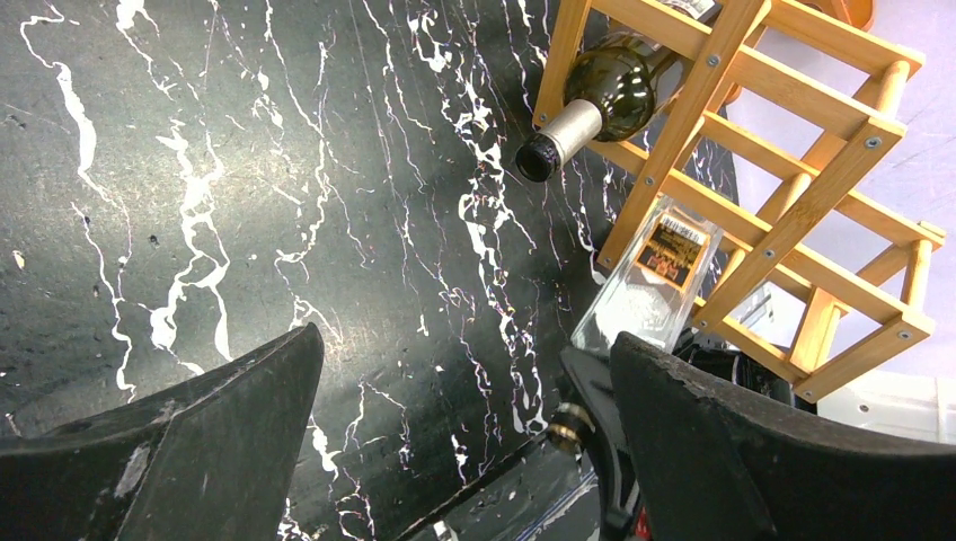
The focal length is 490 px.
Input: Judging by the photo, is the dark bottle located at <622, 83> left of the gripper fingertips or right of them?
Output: right
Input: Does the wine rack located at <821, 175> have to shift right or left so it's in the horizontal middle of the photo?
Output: left
